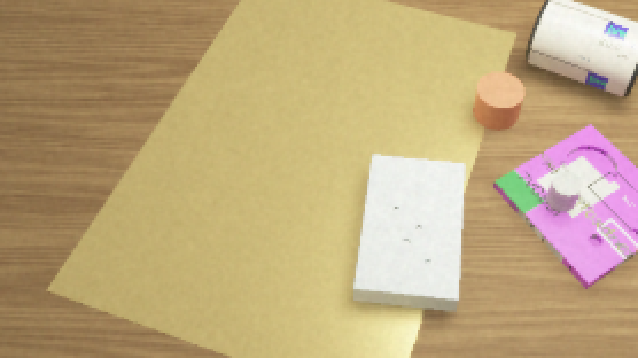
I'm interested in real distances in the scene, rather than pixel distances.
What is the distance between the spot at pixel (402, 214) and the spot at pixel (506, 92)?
17cm.
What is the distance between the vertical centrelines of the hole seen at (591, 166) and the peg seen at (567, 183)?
5cm.
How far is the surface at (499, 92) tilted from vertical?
89 degrees.
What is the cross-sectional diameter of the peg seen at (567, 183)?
3cm.
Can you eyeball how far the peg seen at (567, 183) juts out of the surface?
3cm.
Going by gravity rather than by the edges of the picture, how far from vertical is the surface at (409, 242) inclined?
88 degrees.
